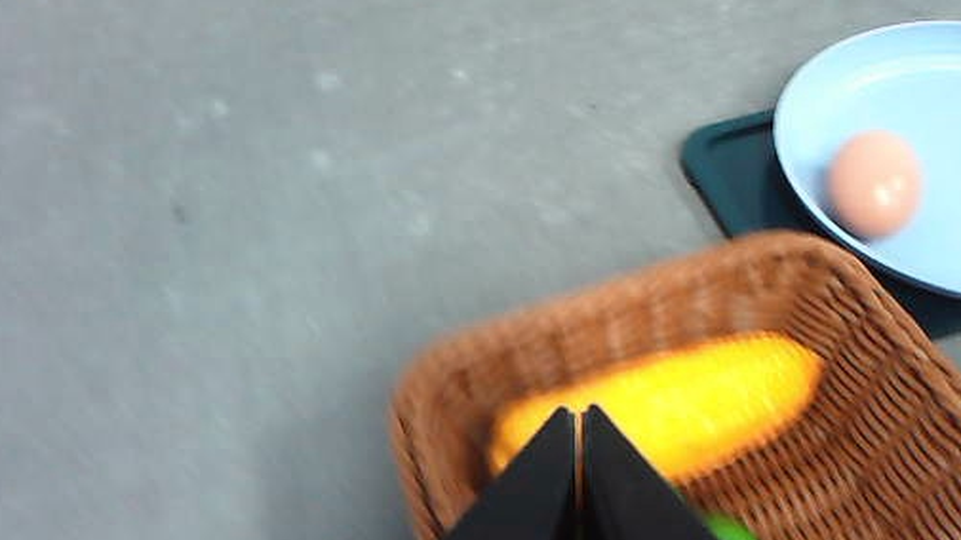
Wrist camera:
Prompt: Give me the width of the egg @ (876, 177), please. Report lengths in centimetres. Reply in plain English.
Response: The real-world width of the egg @ (876, 177) is close to 4.6 centimetres.

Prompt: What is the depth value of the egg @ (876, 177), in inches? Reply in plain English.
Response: The estimated depth of the egg @ (876, 177) from the camera is 17.1 inches.

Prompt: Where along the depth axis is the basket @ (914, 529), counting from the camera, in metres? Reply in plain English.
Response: The range from the camera to the basket @ (914, 529) is 0.327 metres.

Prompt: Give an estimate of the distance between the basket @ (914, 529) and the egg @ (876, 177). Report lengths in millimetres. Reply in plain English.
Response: A string stretched from the basket @ (914, 529) to the egg @ (876, 177) would measure 175 millimetres.

